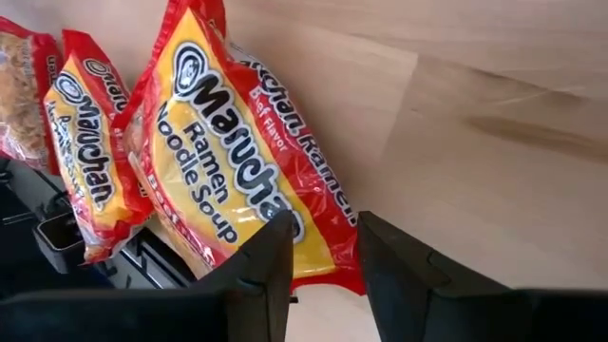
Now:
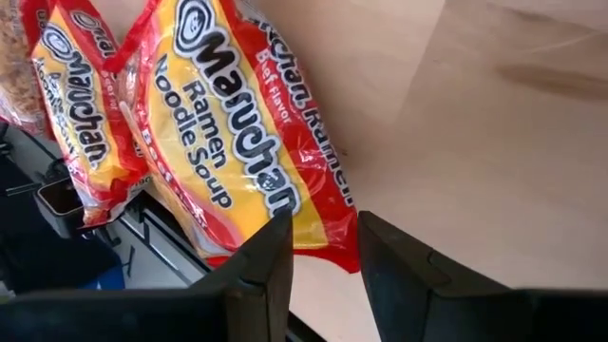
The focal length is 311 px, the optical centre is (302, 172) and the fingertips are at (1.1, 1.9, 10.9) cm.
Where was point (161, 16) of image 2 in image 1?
[161, 70]
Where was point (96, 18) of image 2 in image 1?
[106, 64]
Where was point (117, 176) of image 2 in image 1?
[121, 217]
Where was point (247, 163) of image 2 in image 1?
[249, 195]
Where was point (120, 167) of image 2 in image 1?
[124, 208]
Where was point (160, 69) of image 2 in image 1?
[161, 116]
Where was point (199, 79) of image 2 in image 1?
[197, 120]
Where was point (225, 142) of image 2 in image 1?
[227, 177]
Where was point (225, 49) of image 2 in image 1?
[220, 90]
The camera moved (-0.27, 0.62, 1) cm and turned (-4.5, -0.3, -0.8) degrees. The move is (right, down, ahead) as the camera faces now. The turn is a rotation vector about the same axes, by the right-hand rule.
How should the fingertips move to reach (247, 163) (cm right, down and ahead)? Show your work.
In image 1: (249, 195)
Lens distortion: small
With the camera's turn undone = (249, 195) rotated by (4.5, 0.3, 0.8) degrees = (251, 170)
Parallax in y = 170 - 163 = 7 px, too small to triangulate
Estimated depth: about 11.3 cm
Right of the camera = (x - centre x) * depth / focal length = (247 - 302) * 11.3 / 311 = -2.0 cm
Down from the camera = (y - centre y) * depth / focal length = (163 - 172) * 11.3 / 311 = -0.3 cm
From the fingertips = (right, down, depth) - fingertips = (-2.0, -0.3, 11.3) - (1.1, 1.9, 10.9) = (-3.1, -2.2, 0.4) cm
Is that point where the fingertips would close? no
